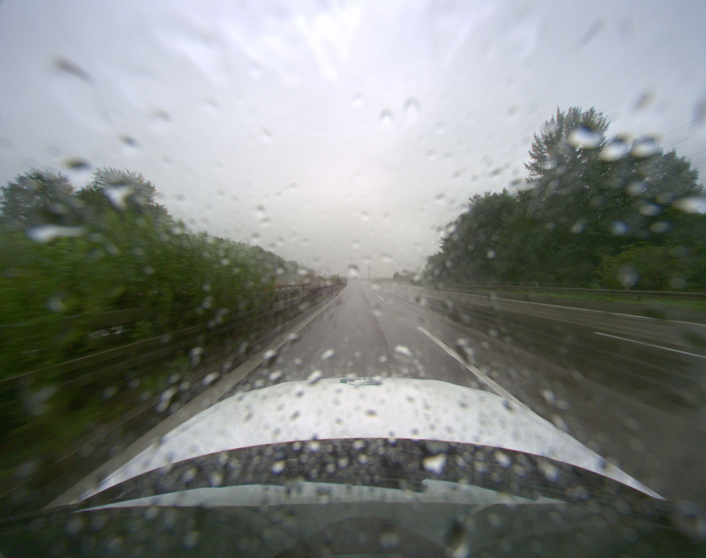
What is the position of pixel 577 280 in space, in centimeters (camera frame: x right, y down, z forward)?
(2096, 30, 2518)

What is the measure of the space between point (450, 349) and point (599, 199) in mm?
28675

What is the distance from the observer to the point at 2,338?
6.70 feet

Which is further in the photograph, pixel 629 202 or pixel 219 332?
pixel 629 202

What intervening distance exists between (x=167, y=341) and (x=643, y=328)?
11713mm

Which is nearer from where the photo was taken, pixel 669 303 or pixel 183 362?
pixel 183 362

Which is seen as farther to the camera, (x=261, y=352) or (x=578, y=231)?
(x=578, y=231)

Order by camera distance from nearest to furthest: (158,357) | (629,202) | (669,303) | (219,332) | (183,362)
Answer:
1. (158,357)
2. (183,362)
3. (219,332)
4. (669,303)
5. (629,202)

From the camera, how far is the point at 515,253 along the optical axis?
28.0 m

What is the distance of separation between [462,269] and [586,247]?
2361 centimetres

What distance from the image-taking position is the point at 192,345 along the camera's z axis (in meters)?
4.53

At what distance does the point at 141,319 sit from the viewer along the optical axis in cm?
369

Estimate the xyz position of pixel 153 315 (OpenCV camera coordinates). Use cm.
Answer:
(-308, 57, 399)

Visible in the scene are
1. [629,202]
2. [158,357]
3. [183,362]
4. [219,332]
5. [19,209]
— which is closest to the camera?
[158,357]

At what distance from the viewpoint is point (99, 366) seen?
8.46 ft

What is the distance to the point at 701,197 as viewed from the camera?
23.7m

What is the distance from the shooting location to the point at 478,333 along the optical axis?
7.26 m

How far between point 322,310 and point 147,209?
9.91m

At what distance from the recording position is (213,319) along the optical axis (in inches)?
216

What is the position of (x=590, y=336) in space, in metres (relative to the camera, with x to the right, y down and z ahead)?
(5.95, 1.48, 6.76)

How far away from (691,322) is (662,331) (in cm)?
248

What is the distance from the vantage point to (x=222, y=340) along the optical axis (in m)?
6.08

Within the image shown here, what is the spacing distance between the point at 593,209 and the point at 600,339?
30.8 meters
